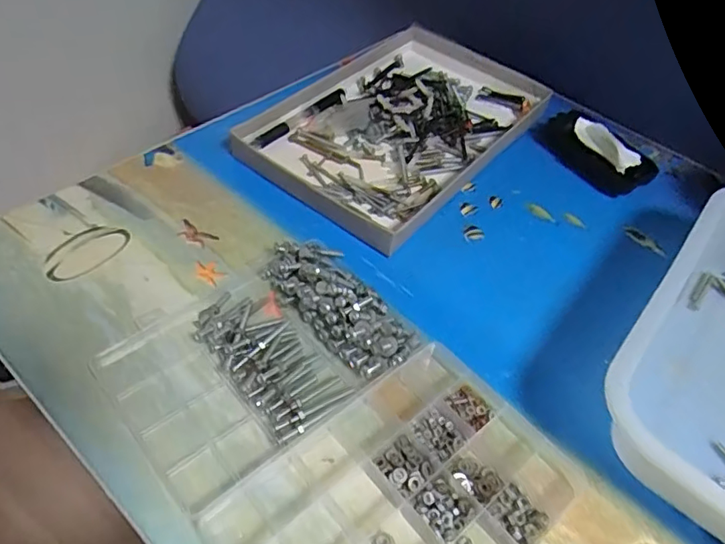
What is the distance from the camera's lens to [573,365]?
0.396 meters

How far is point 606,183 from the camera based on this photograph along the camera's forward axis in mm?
510

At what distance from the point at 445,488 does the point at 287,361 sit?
0.127 meters

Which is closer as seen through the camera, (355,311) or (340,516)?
(340,516)

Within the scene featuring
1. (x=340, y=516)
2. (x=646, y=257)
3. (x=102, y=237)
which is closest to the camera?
(x=340, y=516)

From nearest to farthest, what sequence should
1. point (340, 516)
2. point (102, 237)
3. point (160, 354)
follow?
point (340, 516)
point (160, 354)
point (102, 237)

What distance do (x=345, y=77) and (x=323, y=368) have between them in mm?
335

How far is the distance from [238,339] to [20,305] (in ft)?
0.524

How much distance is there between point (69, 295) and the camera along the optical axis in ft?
1.262

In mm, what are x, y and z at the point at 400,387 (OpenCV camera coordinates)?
(26, 78, 364)

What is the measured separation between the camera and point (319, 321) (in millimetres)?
380

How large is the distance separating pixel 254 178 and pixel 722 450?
406mm

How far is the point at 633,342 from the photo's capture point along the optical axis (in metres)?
0.328

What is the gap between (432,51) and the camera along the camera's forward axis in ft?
2.102

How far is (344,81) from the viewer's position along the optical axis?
0.564m

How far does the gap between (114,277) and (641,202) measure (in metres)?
0.472

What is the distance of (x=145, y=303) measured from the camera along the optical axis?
0.384 m

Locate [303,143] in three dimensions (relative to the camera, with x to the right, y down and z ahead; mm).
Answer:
(-56, -122, 512)

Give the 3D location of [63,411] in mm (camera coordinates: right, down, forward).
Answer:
(-183, 85, 329)

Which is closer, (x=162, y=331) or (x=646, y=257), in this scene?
(x=162, y=331)

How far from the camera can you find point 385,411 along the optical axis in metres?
0.361

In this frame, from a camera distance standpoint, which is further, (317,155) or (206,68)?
(206,68)

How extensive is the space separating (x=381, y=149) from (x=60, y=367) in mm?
328
